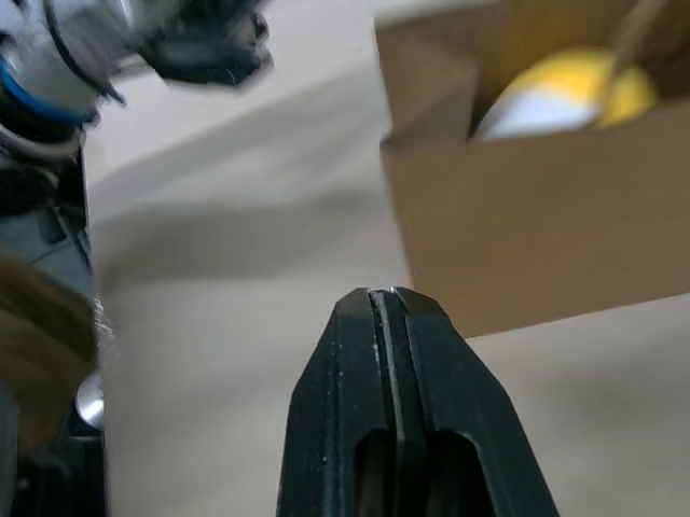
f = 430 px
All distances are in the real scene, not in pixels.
Distance (point 556,318, point 413,383) = 6 in.
depth to point 88,183 = 16 in.
depth reading for point 556,318 = 8 in.
farther one between point 57,173 and point 71,103 = Point 57,173.
point 46,60 distance from viewpoint = 10 in.
lens-to-point 100,340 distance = 11 in.
